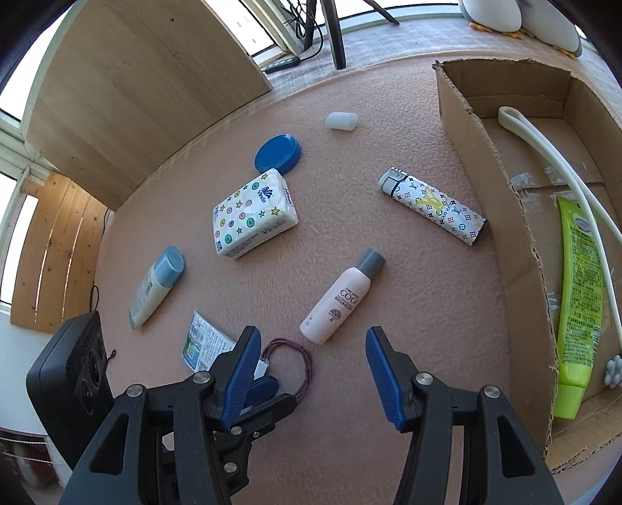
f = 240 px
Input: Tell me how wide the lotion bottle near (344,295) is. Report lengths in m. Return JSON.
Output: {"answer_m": 0.020}
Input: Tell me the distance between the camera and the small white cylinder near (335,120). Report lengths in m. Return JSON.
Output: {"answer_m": 0.193}
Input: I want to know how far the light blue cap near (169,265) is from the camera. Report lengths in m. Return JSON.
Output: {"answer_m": 0.223}
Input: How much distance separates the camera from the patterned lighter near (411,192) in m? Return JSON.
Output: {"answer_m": 0.148}
